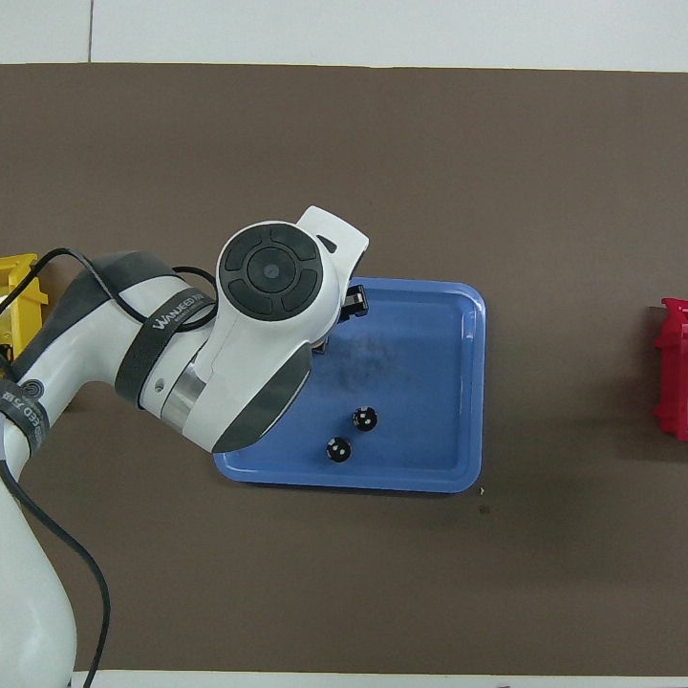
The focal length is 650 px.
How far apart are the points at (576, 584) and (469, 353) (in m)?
0.32
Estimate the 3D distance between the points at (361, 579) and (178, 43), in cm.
76.1
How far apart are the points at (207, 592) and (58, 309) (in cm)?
49.4
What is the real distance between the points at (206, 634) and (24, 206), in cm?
60.7
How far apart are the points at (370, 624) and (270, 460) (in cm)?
23.9
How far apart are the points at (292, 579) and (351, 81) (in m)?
0.66
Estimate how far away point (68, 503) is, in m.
0.83
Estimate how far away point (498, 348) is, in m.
0.85
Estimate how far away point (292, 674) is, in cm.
81.3
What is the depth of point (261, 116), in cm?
88.9
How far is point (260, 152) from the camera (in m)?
0.89
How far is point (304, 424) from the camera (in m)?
0.84
